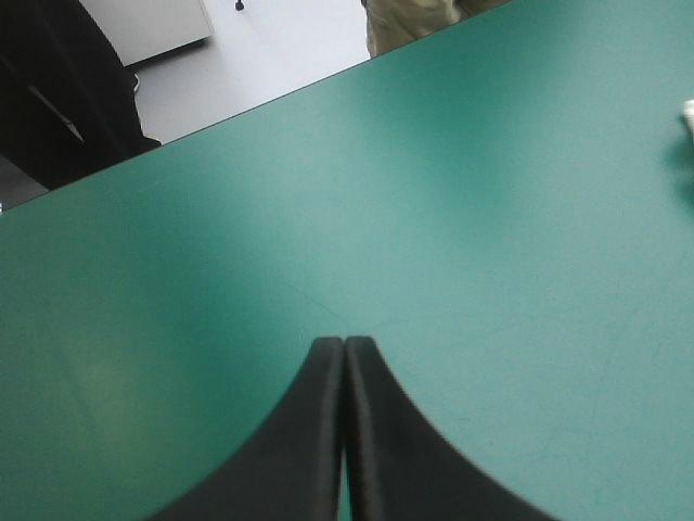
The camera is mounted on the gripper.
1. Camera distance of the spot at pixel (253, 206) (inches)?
22.6 inches
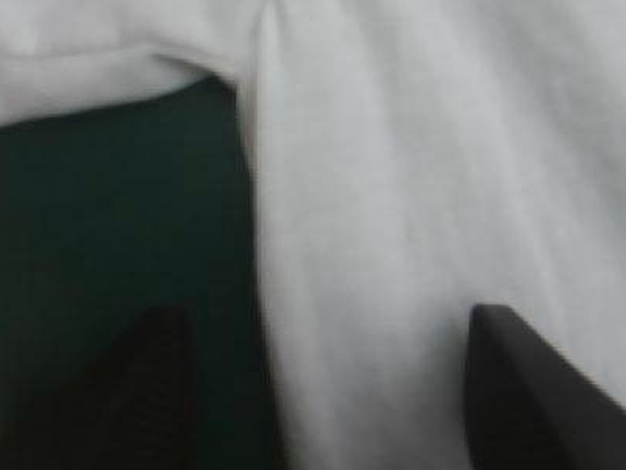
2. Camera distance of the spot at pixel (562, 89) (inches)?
4.9 inches
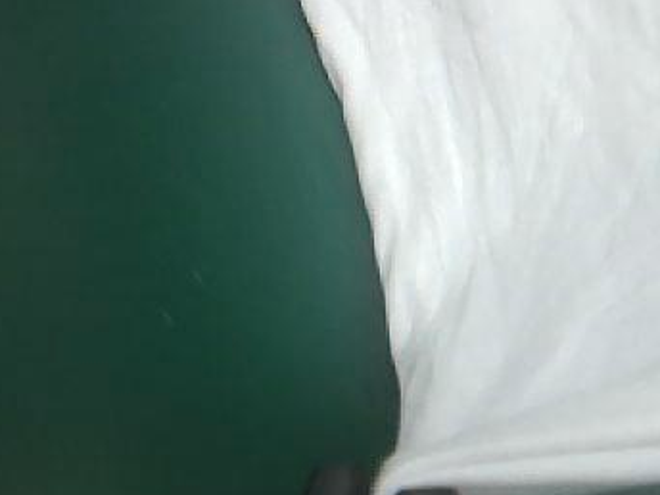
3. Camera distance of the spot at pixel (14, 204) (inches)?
10.1 inches
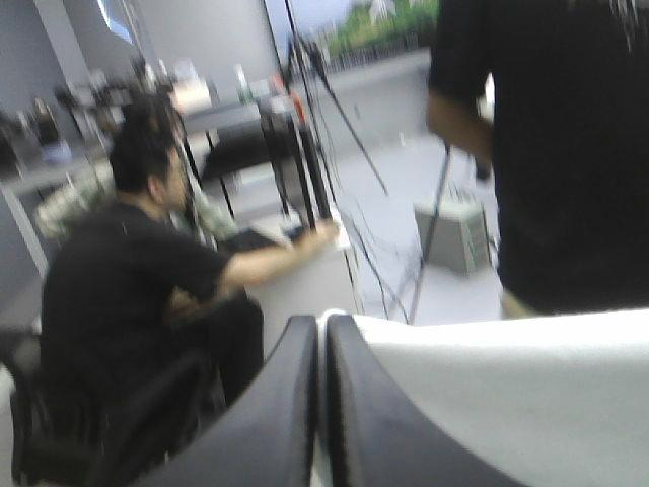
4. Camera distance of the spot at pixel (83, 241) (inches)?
47.4 inches
